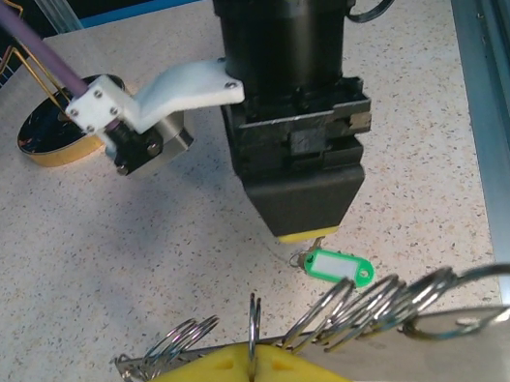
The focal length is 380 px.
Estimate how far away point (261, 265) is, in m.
0.287
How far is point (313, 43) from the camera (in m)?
0.154
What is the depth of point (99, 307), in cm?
31.0
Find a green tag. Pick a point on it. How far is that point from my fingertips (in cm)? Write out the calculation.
Where the fingertips would meet: at (252, 367), depth ≈ 9.3 cm
Green tag: at (330, 266), depth ≈ 26.6 cm
Ahead = object depth − fingertip depth = 26.6 − 9.3 = 17.3 cm
Right of the fingertips ≈ 5.7 cm
Down from the fingertips ≈ -0.8 cm
Distance = √(ahead² + right² + down²) = √(17.3² + 5.7² + (-0.8)²) = 18.2 cm
